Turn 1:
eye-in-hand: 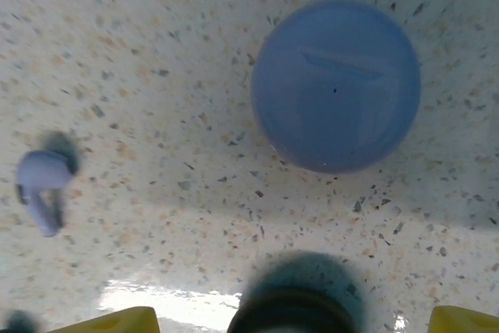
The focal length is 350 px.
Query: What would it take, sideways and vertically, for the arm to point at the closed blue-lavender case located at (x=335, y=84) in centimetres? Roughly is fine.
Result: right: 1 cm / up: 6 cm
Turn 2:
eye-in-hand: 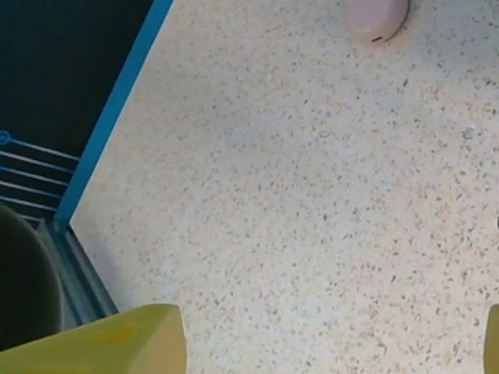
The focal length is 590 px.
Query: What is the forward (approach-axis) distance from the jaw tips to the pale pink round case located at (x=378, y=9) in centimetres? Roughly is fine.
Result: 32 cm
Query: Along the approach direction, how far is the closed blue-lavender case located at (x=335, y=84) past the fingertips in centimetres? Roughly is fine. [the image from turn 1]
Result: 3 cm
